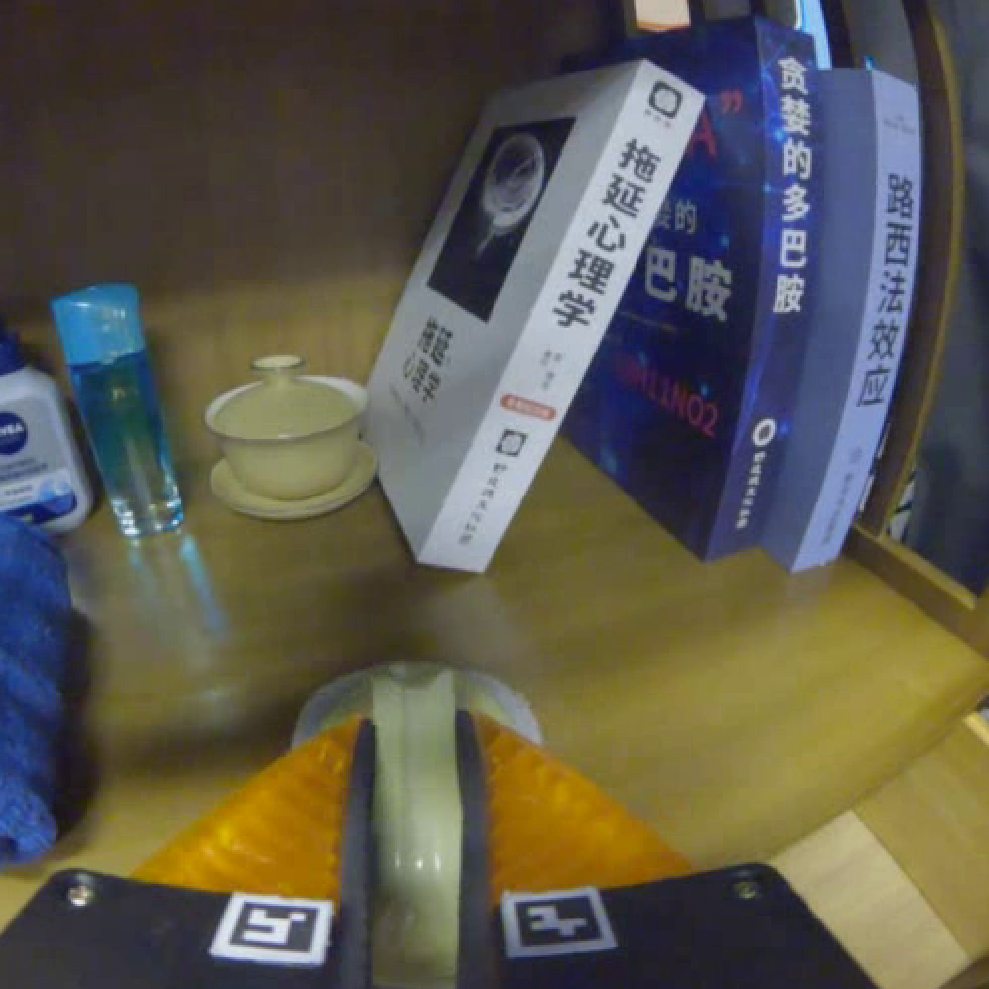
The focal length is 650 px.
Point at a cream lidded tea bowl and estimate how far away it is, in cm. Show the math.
Location: (284, 427)
Opposite edges: (214, 442), (363, 432)
Apparent span = √((363 - 214)² + (442 - 432)²) = 149 px
Real span ≈ 7.0 cm
Depth = focal length · real span / apparent span = 650 · 7.0 / 149 = 30.5 cm
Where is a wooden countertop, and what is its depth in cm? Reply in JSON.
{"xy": [702, 652], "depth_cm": 22.5}
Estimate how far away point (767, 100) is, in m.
0.17
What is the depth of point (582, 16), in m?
0.31
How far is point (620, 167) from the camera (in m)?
0.20
